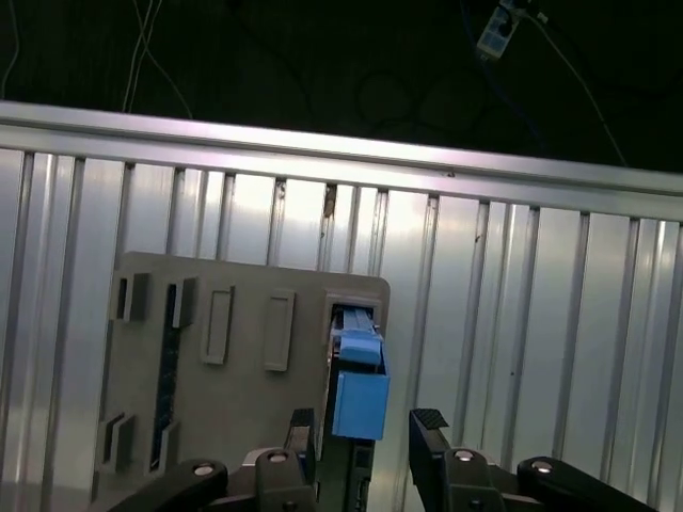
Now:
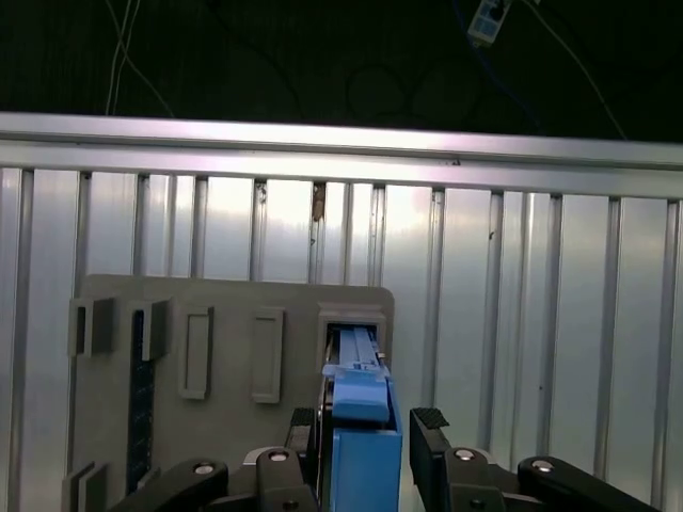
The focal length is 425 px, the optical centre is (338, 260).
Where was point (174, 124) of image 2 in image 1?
[209, 126]
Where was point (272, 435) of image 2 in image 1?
[280, 401]
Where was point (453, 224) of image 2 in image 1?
[444, 227]
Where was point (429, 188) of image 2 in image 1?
[426, 195]
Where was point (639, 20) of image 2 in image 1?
[641, 45]
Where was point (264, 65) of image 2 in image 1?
[279, 65]
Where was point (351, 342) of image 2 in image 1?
[353, 318]
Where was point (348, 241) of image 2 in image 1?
[353, 237]
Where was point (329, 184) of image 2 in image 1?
[339, 186]
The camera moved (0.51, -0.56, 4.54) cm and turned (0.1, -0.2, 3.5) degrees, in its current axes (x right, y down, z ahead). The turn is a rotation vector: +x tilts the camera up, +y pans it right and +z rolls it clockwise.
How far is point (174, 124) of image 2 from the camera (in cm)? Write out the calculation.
In image 1: (209, 126)
Lens distortion: small
Corrected for the turn = (209, 126) rotated by (-0.1, 0.2, -3.5) degrees = (203, 135)
Disparity in x = 203 - 174 = 29 px
Pixels from centre = 203 - 338 = -135 px
Depth = (focal length * move right - pixels from centre * move ahead) / disparity = (425 * 0.51 - (-135) * 4.54) / 29 = (216.75 - (-612.9)) / 29 = 829.65 / 29 = 28.6 cm
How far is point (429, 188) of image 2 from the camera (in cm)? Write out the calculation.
In image 1: (426, 195)
Lens distortion: small
Corrected for the turn = (426, 195) rotated by (-0.1, 0.2, -3.5) degrees = (423, 190)
Disparity in x = 423 - 429 = -6 px, too small to triangulate
Estimated depth: about 28.6 cm
